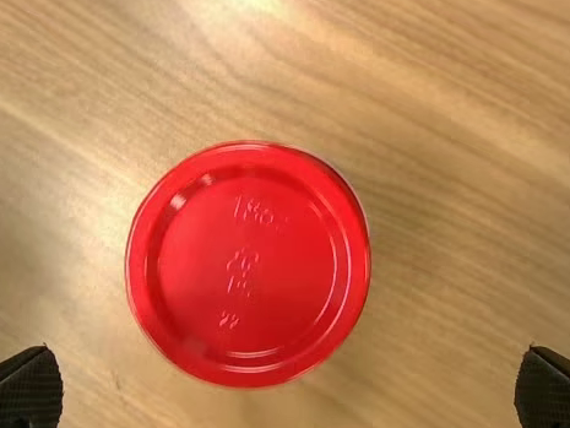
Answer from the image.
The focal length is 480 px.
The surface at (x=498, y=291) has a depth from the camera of 23.0 cm.
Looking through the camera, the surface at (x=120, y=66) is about 23.5 cm away.
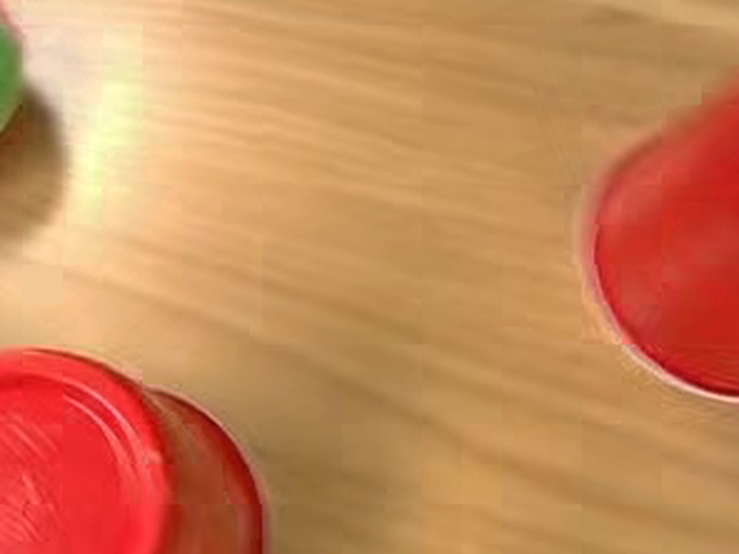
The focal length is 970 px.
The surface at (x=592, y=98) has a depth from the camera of 35.2 cm.
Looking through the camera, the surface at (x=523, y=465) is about 30.8 cm away.
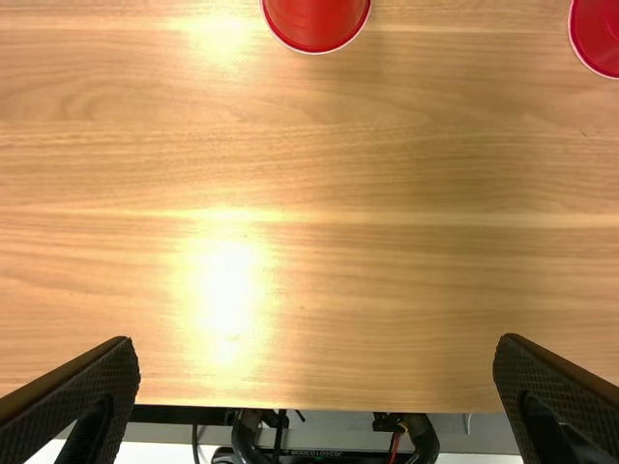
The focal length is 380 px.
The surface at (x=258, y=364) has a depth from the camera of 34.5 cm.
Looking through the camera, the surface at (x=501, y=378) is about 8.0 cm away.
